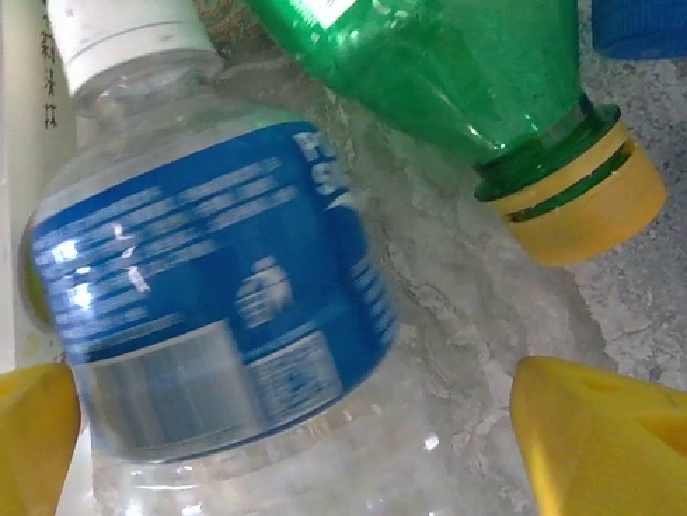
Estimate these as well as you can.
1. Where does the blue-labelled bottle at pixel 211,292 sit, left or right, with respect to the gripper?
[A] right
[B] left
B
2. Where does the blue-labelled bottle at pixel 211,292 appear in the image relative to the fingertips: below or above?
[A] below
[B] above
B
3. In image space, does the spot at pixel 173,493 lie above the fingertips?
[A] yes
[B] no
B
